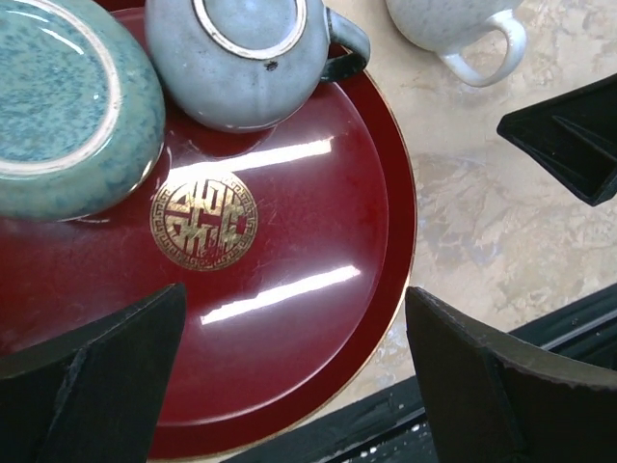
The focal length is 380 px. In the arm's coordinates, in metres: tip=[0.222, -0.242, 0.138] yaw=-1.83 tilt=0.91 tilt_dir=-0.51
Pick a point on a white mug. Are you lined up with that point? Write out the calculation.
White mug: pixel (442, 26)
Going straight down, the gripper lands at: (245, 273)
Offset right in the picture ≈ 0.128 m
Offset up in the picture ≈ 0.176 m
Picture right, in the arm's axes = (cos(yaw), sin(yaw)) = (cos(-1.83), sin(-1.83)) = (-0.256, -0.967)
Picture up, in the arm's axes = (-sin(yaw), cos(yaw)) = (0.967, -0.256)
Move = offset right × picture right + offset up × picture up = 0.128 × (-0.256, -0.967) + 0.176 × (0.967, -0.256) = (0.137, -0.169) m
Goal = tip + move = (0.222, -0.242) + (0.137, -0.169) = (0.359, -0.411) m
Distance to move = √(0.137² + (-0.169)²) = 0.218 m
Lined up (within 0.02 m)? 0.218 ≥ 0.02, so no
